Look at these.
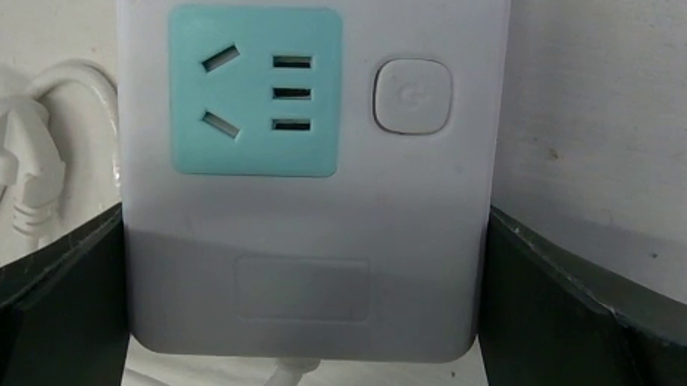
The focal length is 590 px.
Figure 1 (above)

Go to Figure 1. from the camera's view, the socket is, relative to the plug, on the right.
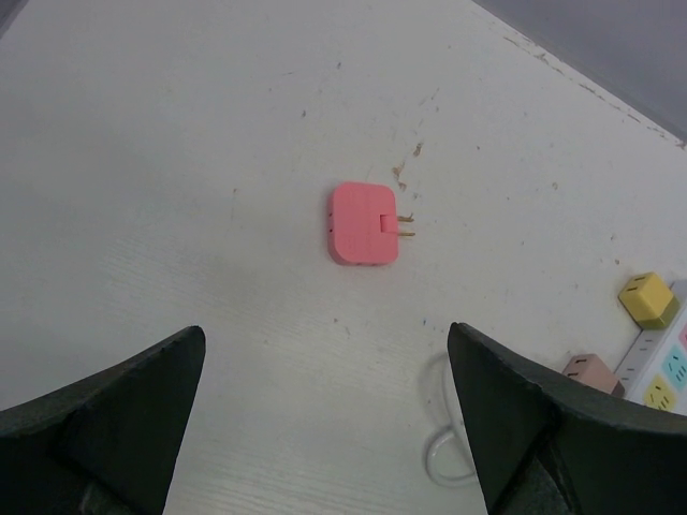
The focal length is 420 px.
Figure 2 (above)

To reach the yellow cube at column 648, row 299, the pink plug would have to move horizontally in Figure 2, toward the right.
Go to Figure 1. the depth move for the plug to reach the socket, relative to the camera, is closer
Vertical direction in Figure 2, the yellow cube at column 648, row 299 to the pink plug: up.
